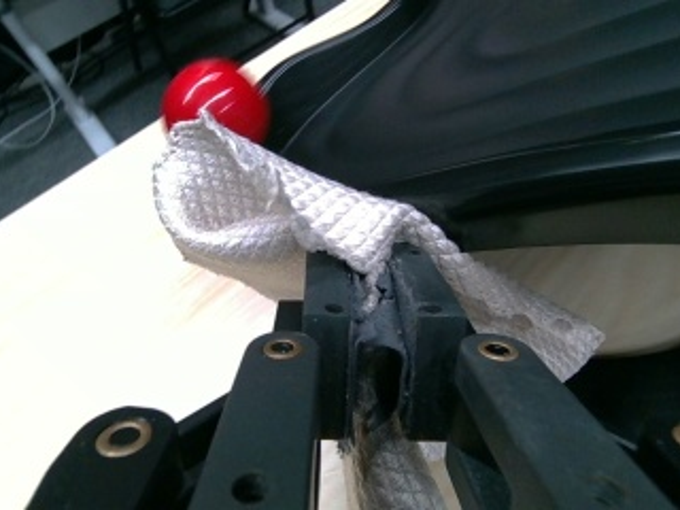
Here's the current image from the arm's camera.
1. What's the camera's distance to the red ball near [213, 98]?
about 12.0 cm
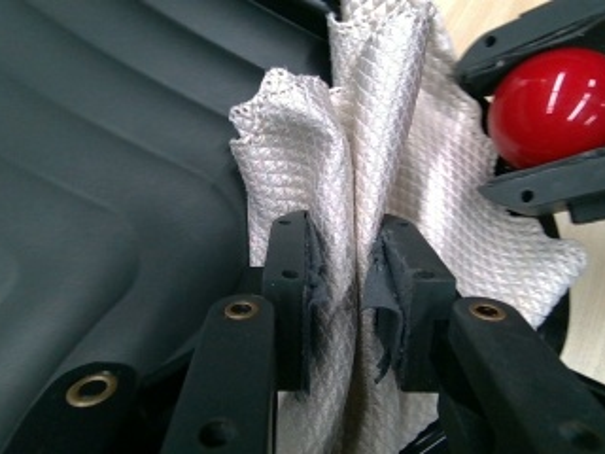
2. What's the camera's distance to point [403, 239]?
about 8.8 cm
